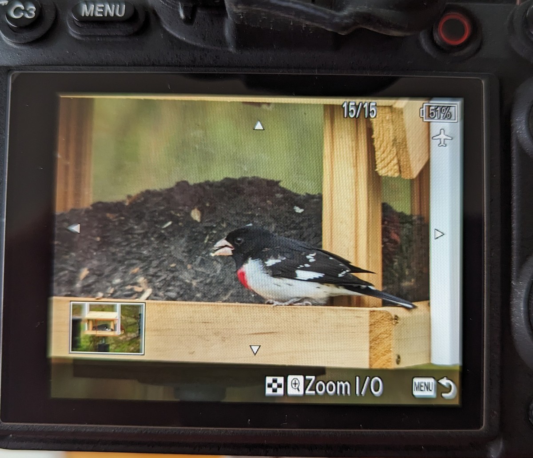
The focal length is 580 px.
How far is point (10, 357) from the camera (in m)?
0.09
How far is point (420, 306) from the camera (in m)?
0.09
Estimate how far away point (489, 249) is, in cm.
8.5
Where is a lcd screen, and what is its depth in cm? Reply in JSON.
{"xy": [259, 249], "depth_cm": 8.7}
